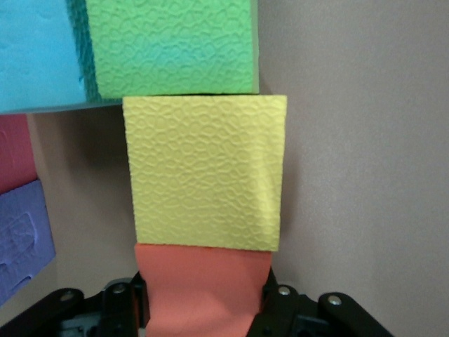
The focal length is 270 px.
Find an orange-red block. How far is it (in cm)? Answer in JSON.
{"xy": [203, 287], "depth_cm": 11.9}
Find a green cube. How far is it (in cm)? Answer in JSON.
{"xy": [172, 46], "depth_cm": 9.6}
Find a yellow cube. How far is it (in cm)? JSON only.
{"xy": [204, 172], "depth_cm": 10.1}
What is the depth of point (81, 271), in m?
0.198
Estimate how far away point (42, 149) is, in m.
0.176
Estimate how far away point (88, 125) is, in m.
0.169
